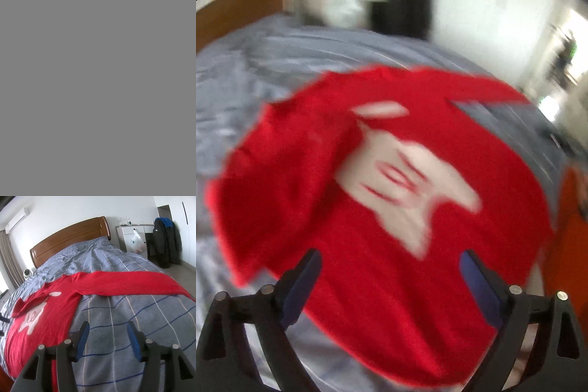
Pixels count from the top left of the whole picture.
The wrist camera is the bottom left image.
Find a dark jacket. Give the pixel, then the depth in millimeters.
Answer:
(165, 242), 1109 millimeters

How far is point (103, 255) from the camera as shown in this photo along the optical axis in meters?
0.520

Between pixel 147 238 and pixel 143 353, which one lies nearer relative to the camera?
pixel 143 353

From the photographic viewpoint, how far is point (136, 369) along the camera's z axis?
8.1 cm

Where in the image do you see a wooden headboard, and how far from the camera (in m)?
[70,239], 1.558 m

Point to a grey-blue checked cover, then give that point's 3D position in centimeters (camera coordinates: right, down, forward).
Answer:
(152, 324), at (8.4, 4.7, 12.1)

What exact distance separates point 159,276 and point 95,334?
0.208 metres

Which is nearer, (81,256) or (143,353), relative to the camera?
(143,353)

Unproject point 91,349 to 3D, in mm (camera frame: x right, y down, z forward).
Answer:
(-13, 89, 132)

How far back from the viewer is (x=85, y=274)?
389 mm

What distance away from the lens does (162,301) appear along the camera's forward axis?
0.143 meters

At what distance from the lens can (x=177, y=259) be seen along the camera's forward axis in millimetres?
1188

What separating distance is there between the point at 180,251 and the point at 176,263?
0.298 meters

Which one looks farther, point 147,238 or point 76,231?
point 76,231

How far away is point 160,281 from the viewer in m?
0.185

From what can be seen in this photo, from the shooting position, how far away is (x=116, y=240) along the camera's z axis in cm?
173.5

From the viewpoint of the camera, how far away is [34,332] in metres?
0.194

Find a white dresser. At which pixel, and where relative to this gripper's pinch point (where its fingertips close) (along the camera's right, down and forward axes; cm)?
(132,236), offset (53.3, -103.8, 115.8)

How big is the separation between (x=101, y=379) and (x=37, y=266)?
241.3 centimetres

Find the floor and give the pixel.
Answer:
(190, 277)

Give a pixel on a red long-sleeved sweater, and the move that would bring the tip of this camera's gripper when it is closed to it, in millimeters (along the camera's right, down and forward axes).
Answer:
(48,316), offset (-156, 18, 106)

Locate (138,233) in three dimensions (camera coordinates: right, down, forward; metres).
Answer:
(0.651, -1.054, 1.240)

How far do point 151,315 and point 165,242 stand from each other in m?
1.739
